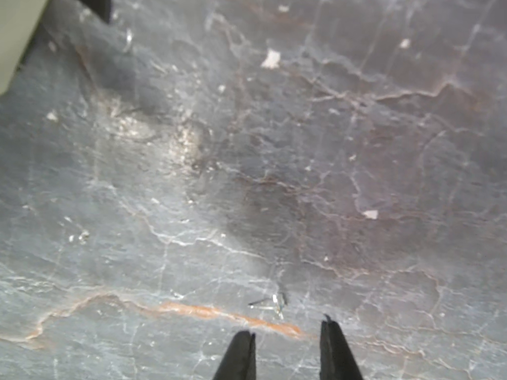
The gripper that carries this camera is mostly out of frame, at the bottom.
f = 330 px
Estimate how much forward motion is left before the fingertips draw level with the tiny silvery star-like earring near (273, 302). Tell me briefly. 0.024 meters in the pointing direction.
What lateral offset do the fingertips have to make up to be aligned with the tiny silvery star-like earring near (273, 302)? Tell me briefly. Looks like 0.004 meters to the left.
